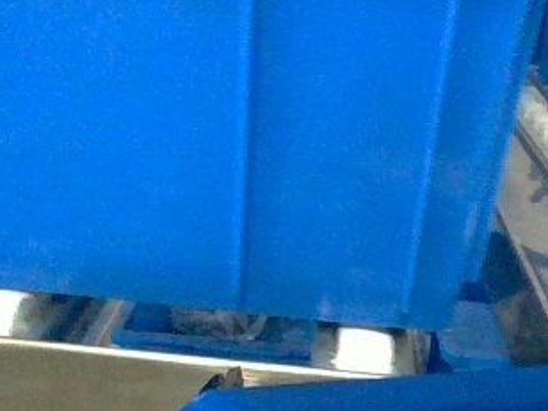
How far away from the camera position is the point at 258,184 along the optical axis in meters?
0.258

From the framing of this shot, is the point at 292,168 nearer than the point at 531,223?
Yes

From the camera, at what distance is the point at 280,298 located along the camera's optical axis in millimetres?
279

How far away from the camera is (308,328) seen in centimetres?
28.7

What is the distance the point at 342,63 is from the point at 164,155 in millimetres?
70

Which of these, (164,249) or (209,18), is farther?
(164,249)

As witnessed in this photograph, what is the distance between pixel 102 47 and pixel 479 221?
0.145m

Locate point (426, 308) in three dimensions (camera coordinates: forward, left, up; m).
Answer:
(0.276, -0.060, -0.041)

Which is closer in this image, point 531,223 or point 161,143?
point 161,143

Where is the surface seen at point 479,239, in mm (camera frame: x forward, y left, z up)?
(267, -78, -13)

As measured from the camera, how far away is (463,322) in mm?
296

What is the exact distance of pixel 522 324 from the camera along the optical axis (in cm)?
27.8

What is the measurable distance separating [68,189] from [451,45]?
14.3cm

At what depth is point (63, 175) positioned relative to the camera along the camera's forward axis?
0.264 meters

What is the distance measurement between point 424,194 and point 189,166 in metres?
0.083

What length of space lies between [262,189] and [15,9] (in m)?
0.098

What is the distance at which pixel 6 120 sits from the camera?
25.8 cm

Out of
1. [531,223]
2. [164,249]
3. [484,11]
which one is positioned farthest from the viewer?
[531,223]

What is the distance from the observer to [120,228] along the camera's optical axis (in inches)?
10.72

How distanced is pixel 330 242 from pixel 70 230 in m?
0.096

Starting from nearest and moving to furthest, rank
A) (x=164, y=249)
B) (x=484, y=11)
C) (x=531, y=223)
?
1. (x=484, y=11)
2. (x=164, y=249)
3. (x=531, y=223)

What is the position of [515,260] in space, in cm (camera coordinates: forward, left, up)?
(31.1, -10.7, -2.5)

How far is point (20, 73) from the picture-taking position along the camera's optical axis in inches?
9.86
